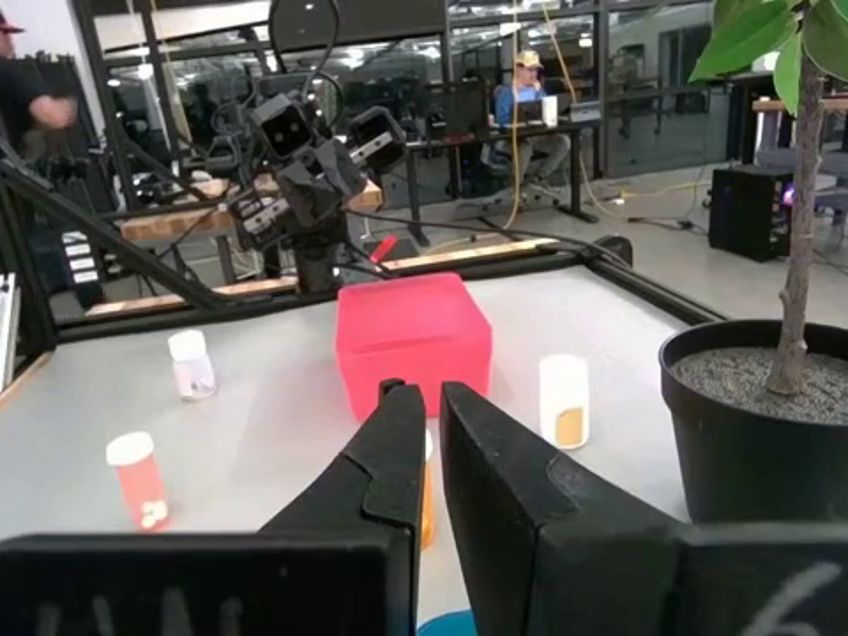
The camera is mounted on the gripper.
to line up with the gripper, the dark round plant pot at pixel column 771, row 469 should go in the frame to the left.
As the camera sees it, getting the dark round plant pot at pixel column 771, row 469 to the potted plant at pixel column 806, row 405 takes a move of 1.3 in right, 1.0 in up and 0.9 in forward.
